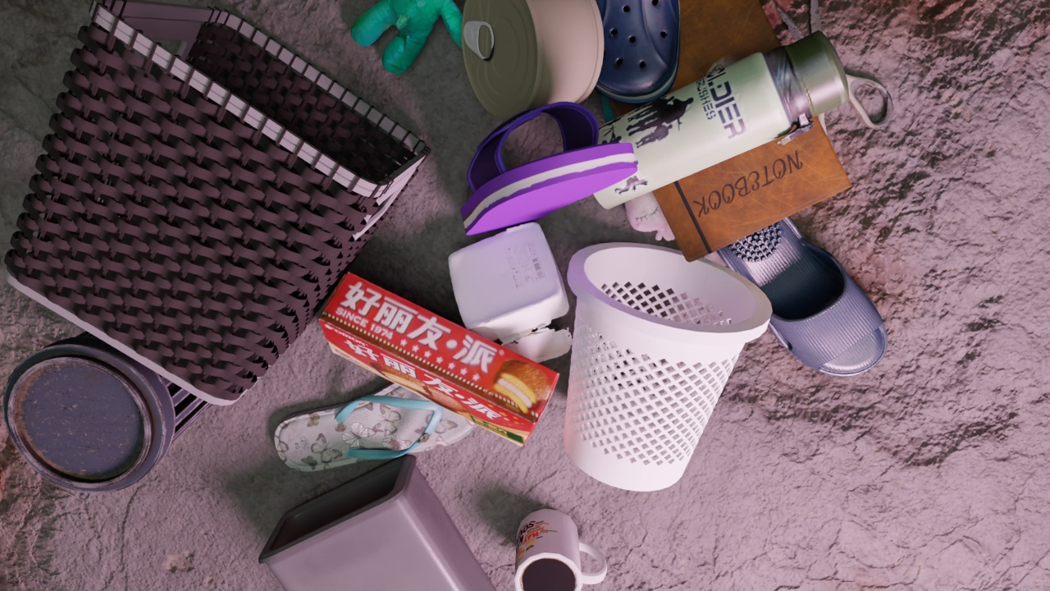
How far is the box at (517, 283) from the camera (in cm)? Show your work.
Edges: (498, 233), (541, 362)
Real span across the view ≈ 14.5 cm
Span in the image = √((541 − 498)² + (362 − 233)²) = 136 px
Focal length ≈ 750 px
Depth = focal length × real span / span in the image = 750 × 14.5 / 136 = 80.0 cm
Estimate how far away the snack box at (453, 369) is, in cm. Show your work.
Edges: (327, 302), (544, 410)
Real span across the view ≈ 24.8 cm
Span in the image = √((544 − 327)² + (410 − 302)²) = 242 px
Depth = focal length × real span / span in the image = 750 × 24.8 / 242 = 76.9 cm
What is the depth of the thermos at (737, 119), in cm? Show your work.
Edges: (594, 194), (845, 80)
Real span across the view ≈ 24.6 cm
Span in the image = √((845 − 594)² + (194 − 80)²) = 276 px
Depth = focal length × real span / span in the image = 750 × 24.6 / 276 = 66.8 cm
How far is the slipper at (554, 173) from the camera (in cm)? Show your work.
Edges: (463, 220), (632, 145)
Real span across the view ≈ 16.5 cm
Span in the image = √((632 − 463)² + (220 − 145)²) = 185 px
Depth = focal length × real span / span in the image = 750 × 16.5 / 185 = 66.9 cm
